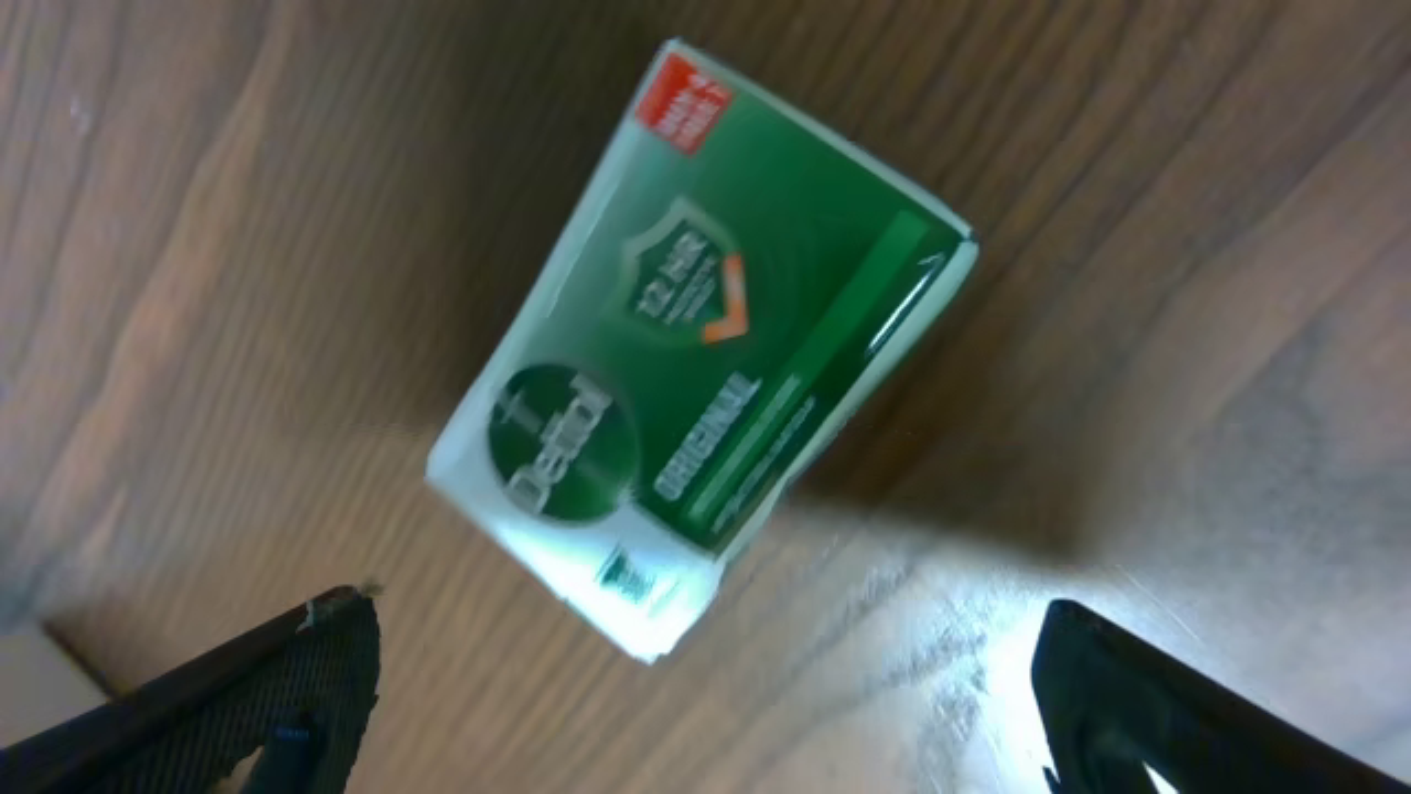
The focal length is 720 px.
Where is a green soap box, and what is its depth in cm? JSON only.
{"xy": [757, 267], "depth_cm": 10.7}
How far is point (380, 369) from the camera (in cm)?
16.0
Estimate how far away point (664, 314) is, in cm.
11.1
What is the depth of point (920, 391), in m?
0.126
